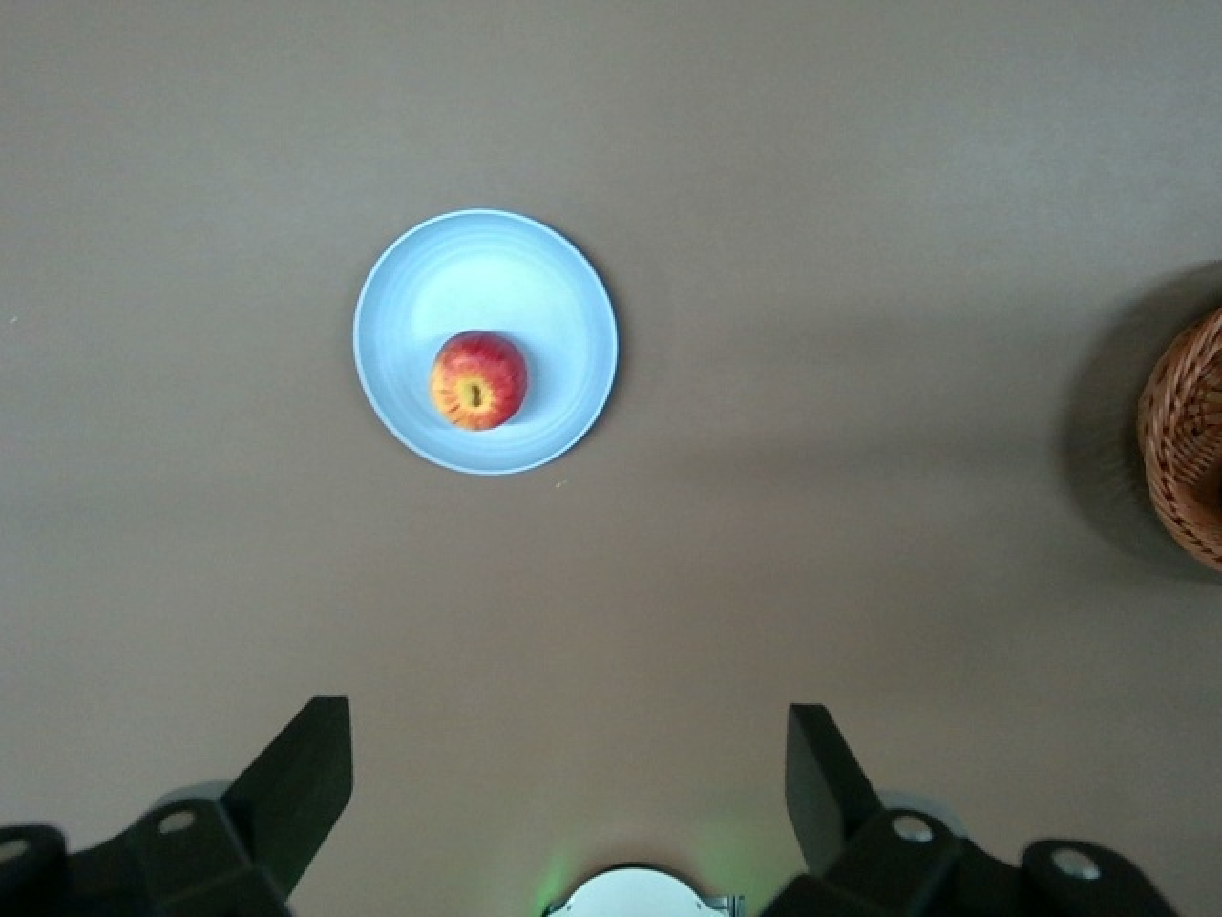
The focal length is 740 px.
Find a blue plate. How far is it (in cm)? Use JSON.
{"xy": [499, 272], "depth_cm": 55.8}
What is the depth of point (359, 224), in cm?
55.7
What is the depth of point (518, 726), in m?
0.68
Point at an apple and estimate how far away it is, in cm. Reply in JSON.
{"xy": [478, 381], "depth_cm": 52.3}
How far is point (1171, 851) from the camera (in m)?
0.69
